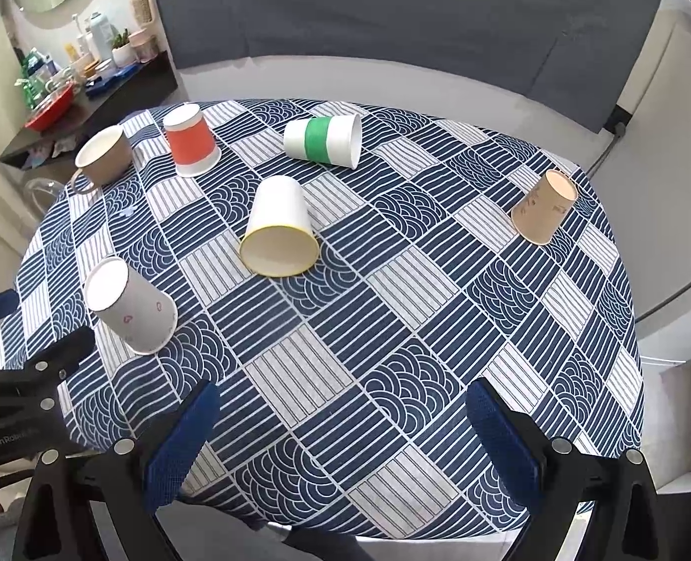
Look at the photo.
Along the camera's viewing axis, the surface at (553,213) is 30.7 centimetres out.
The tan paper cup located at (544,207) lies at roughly 31.1 centimetres from the camera.
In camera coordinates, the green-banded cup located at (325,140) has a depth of 34.9 centimetres.
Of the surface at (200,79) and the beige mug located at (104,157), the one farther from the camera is the surface at (200,79).
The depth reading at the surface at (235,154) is 40.8 centimetres.
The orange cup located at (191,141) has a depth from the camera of 34.5 centimetres.
